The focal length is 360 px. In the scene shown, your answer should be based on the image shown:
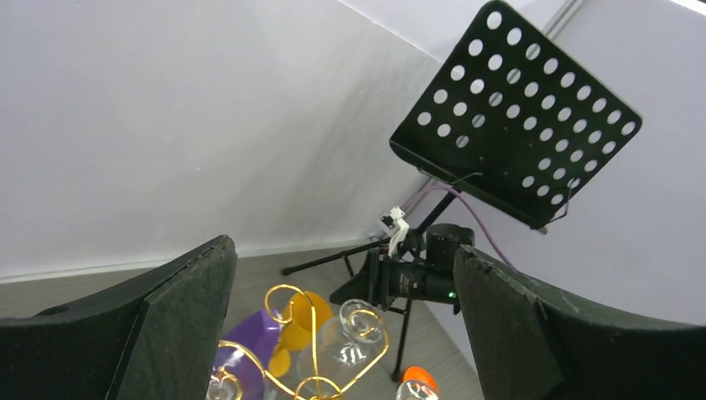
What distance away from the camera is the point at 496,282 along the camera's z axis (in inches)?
4.09

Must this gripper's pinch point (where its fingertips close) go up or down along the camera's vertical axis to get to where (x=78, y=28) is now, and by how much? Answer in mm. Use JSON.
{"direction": "up", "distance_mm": 216}

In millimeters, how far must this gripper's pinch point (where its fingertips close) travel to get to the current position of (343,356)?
302

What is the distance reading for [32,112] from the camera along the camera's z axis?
1.445 feet

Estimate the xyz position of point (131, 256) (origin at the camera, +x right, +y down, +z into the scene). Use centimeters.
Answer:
(-42.9, 10.7, 69.0)

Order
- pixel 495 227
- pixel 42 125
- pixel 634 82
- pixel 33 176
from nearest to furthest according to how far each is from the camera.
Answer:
pixel 42 125
pixel 33 176
pixel 634 82
pixel 495 227

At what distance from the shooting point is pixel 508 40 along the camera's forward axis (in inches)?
21.47

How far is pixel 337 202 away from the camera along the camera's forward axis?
96.0cm

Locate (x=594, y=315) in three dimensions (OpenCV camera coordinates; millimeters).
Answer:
(48, 23, 71)

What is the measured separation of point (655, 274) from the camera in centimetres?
76.5

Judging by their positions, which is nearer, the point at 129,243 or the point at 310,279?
the point at 129,243

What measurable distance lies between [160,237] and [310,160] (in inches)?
13.26

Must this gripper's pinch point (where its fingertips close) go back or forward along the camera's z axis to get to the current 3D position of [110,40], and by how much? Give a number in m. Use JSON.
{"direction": "forward", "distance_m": 0.284}

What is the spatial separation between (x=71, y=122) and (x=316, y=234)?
63.9 centimetres

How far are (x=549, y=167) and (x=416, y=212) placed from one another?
0.539 m

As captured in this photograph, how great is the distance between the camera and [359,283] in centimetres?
58.2

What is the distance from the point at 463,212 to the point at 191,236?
744 mm

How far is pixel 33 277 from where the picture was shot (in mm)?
584

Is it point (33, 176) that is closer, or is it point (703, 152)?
point (33, 176)

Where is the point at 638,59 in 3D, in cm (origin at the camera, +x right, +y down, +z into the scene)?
(63.6, -31.5, 79.3)

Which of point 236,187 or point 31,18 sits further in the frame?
point 236,187

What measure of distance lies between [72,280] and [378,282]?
524 mm

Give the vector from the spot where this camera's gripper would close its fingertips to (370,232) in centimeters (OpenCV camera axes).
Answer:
(6.0, 8.7, 104.5)

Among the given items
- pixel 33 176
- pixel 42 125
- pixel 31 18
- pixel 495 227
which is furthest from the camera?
pixel 495 227

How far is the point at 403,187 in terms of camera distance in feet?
3.618

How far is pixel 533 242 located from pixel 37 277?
104.8 cm

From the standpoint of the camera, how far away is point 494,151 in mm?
646
